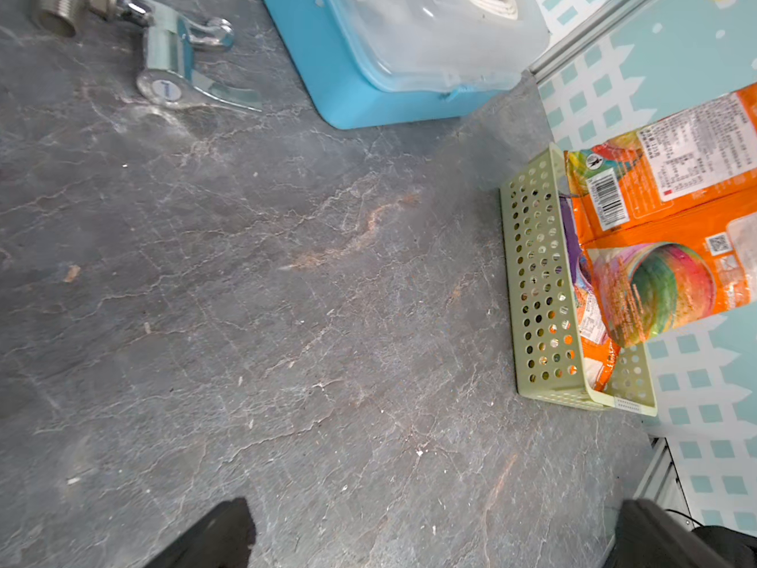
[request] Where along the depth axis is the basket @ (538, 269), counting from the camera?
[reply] 43.7 centimetres
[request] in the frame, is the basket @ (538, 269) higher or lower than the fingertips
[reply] higher
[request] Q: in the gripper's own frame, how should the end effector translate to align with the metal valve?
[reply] 14.9 centimetres to the left, 9.6 centimetres up
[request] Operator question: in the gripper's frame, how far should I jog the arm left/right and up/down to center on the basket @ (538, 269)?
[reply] 12.7 centimetres to the right, 7.3 centimetres down
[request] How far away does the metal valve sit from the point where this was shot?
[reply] 22.5 centimetres
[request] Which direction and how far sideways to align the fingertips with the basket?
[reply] 12.7 centimetres to the right
